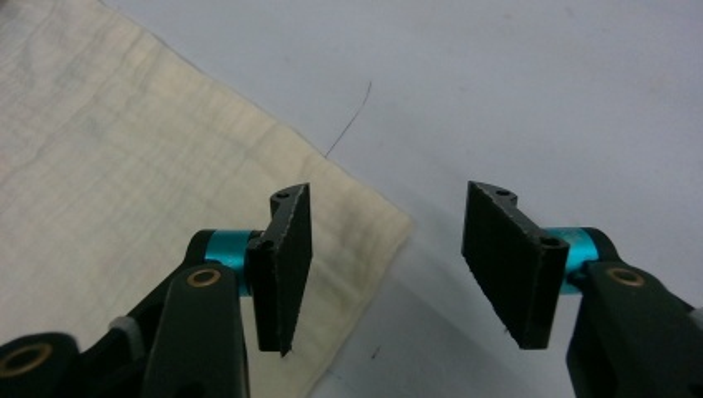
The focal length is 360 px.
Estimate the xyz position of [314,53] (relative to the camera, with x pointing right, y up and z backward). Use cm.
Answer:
(-1.6, 6.3, -15.7)

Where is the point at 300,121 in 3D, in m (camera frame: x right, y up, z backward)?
(-0.020, 0.031, -0.144)

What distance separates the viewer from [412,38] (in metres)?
0.152

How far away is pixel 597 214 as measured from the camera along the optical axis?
11.4 cm

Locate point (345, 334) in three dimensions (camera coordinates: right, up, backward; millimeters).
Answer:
(-2, -42, -111)

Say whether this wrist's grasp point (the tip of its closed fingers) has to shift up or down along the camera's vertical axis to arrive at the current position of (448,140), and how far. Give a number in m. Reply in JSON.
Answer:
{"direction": "up", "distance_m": 0.028}

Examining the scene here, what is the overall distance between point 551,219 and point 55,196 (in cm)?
19.0

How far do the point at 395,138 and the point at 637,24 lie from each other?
105 millimetres

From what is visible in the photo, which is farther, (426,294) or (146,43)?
(146,43)

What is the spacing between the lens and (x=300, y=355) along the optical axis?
11.1 centimetres

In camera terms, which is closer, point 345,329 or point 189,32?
point 345,329

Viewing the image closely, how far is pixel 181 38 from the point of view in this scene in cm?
17.3

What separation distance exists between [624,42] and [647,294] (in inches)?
4.72

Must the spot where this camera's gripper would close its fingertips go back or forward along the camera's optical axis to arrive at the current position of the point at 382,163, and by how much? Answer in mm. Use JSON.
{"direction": "forward", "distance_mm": 19}

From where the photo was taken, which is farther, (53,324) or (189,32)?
(189,32)

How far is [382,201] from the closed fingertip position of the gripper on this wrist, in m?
0.015

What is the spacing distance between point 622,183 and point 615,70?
46mm

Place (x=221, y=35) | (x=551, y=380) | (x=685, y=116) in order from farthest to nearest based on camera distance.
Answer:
(x=221, y=35), (x=685, y=116), (x=551, y=380)

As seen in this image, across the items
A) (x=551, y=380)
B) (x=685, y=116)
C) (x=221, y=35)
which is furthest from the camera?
(x=221, y=35)

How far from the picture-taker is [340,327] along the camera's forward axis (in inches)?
4.42

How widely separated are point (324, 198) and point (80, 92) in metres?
0.135

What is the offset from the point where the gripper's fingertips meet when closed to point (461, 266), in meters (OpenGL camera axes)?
(0.026, -0.015, -0.002)

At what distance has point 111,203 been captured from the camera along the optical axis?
14.2 centimetres

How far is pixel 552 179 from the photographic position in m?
0.120

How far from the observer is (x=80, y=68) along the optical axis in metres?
0.176

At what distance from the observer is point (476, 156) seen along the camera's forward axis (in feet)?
0.418

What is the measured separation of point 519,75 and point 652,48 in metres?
0.048
